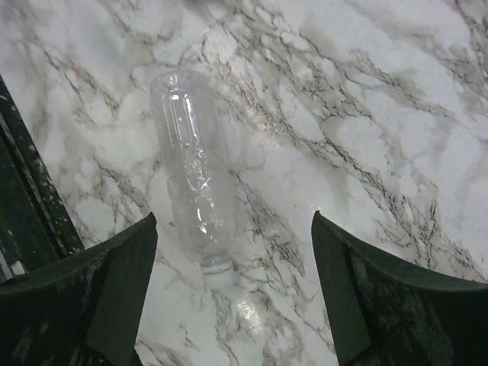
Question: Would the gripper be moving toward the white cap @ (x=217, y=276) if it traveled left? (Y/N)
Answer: Y

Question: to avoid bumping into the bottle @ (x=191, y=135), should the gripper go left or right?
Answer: Right

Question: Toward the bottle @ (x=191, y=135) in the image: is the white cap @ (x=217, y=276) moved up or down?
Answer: Up

